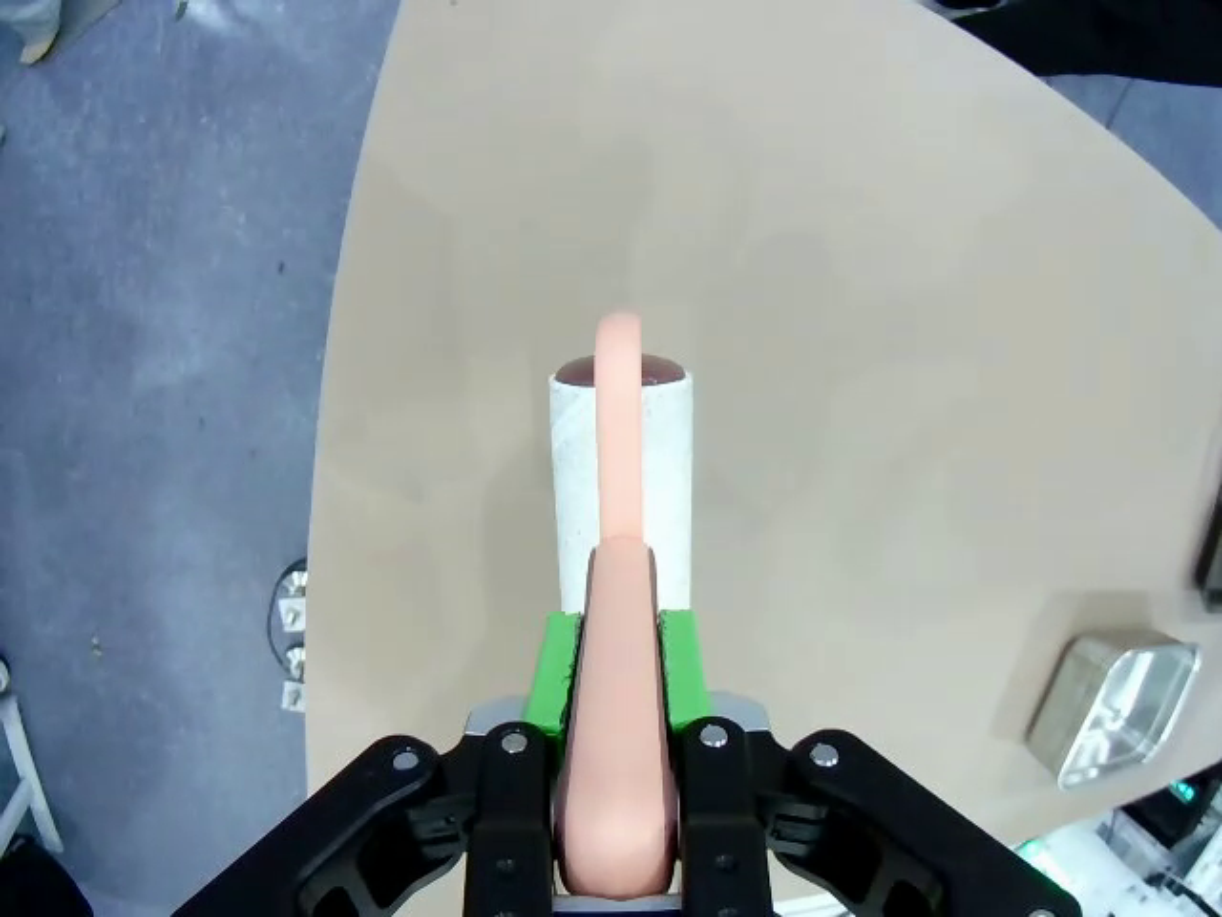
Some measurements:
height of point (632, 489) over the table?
14 centimeters
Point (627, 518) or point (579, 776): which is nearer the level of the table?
point (627, 518)
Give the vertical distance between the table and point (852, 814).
24 centimeters
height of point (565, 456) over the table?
11 centimeters
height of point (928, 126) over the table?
0 centimeters
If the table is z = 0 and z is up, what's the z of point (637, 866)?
23 centimeters
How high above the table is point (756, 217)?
0 centimeters
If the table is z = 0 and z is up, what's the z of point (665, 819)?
23 centimeters
